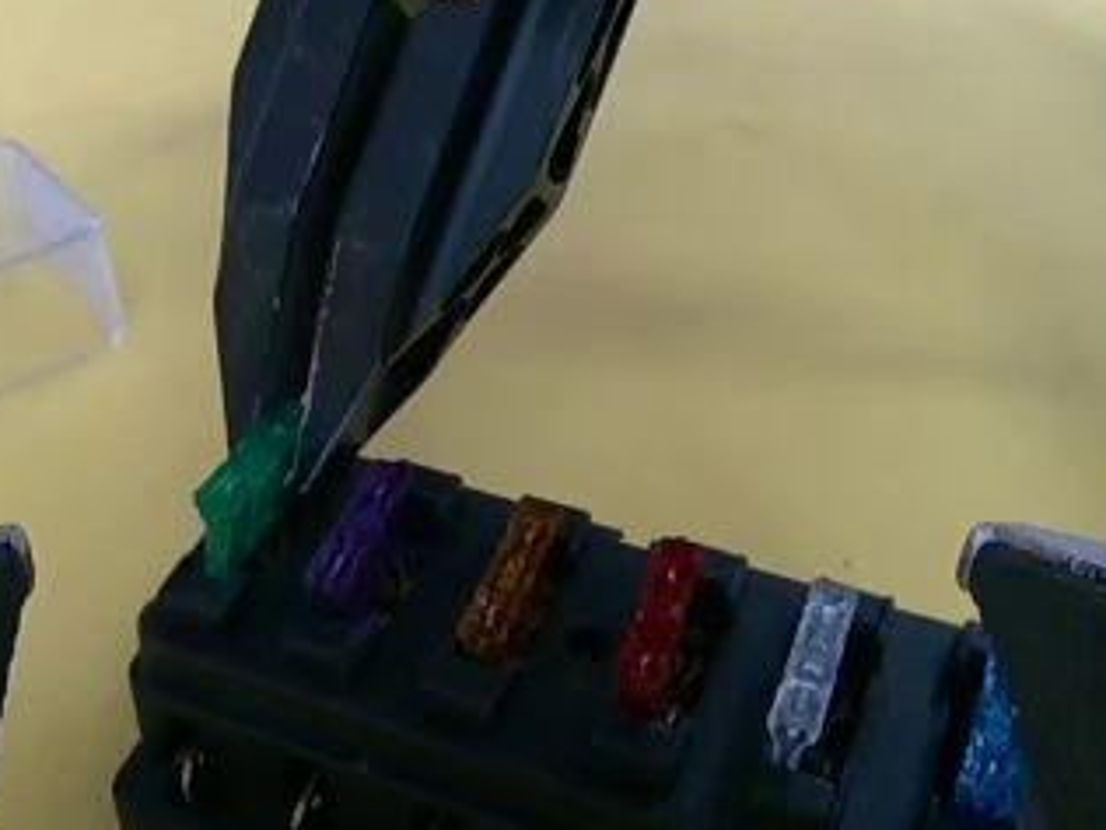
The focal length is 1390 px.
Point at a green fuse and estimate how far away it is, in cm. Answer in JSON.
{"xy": [239, 502], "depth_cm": 14.9}
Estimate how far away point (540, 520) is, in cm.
15.6
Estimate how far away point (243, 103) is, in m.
0.147
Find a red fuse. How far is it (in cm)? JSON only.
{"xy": [652, 660], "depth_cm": 14.2}
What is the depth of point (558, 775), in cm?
13.9
